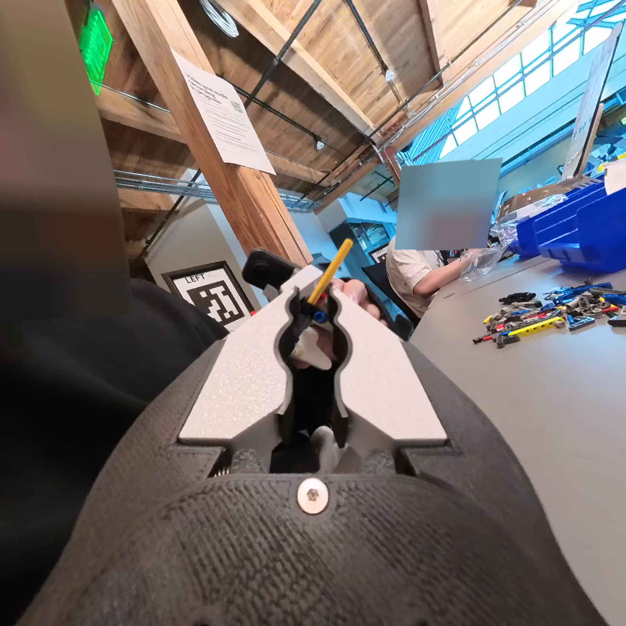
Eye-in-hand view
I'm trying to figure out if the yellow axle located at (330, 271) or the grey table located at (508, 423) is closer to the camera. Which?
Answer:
yellow axle
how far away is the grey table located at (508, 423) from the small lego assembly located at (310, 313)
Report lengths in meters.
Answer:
0.18
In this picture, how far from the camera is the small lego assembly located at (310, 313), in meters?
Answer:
0.15
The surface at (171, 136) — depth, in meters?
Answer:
2.50
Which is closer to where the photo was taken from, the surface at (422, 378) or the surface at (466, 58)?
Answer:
surface at (422, 378)
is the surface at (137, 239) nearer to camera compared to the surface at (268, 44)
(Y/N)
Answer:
N
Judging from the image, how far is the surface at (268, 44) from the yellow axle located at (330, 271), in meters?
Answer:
3.19
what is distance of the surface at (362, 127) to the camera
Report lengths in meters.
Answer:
4.15
